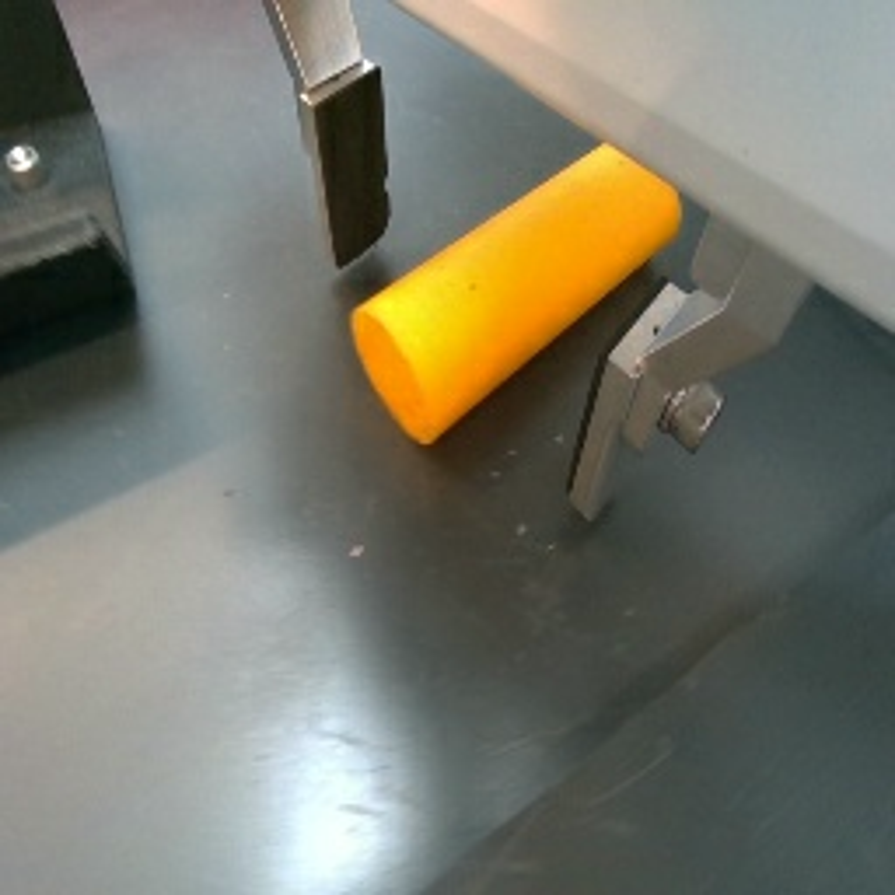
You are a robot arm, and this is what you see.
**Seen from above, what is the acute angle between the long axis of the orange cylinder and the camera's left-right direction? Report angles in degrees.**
37

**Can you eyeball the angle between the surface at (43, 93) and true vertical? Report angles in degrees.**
1

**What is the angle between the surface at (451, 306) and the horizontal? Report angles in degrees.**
8

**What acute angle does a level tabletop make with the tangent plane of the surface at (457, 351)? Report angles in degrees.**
37

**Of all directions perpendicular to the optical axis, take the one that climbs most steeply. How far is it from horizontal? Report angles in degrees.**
36

